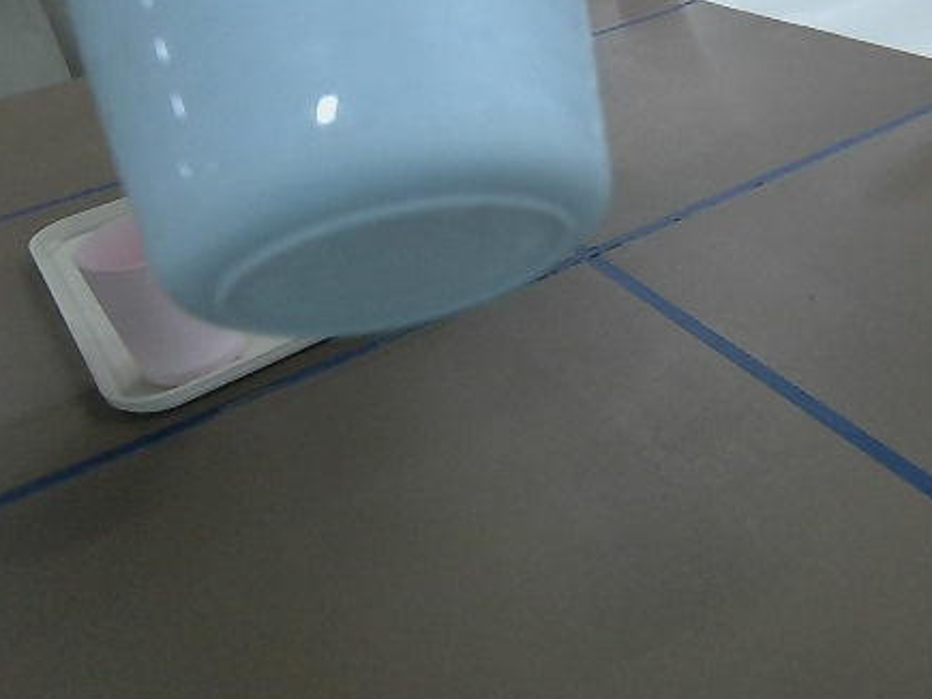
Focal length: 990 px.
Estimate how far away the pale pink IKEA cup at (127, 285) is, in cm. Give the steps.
Real span ≈ 10.0 cm
Opposite edges: (84, 239), (209, 371)
Span in the image = √((209 − 84)² + (371 − 239)²) = 182 px
Distance = focal length × real span ÷ span in the image = 990 × 10.0 ÷ 182 = 54.4 cm
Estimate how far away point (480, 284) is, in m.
0.149
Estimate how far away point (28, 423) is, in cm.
54.4
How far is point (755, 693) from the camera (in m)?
0.341
